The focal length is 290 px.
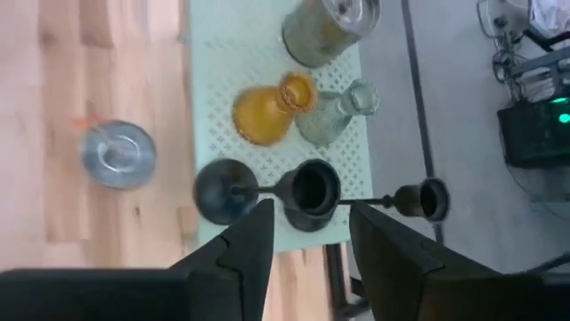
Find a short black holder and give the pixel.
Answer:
[310,189]

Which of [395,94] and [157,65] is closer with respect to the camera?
[157,65]

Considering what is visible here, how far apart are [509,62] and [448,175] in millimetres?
1268

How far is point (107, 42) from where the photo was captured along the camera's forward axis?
407mm

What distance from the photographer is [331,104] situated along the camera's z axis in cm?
31.9

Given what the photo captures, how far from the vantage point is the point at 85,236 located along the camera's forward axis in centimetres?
37.0

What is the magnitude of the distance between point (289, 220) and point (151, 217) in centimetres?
20.9

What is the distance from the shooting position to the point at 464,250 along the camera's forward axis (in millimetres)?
1861

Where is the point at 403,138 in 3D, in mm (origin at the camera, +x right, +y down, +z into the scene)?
(710, -146, 1756)

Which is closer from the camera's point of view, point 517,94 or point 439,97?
point 439,97

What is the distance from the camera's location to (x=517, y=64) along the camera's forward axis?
2390 millimetres

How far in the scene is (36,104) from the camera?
36.3 centimetres

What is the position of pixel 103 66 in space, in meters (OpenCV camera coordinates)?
(-0.253, -0.134, 0.402)

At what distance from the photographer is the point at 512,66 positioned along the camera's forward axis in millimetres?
2355

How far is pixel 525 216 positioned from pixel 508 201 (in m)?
0.241

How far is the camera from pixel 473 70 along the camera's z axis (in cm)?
217.9

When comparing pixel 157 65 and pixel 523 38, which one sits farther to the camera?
pixel 523 38

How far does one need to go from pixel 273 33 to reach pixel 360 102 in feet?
0.493
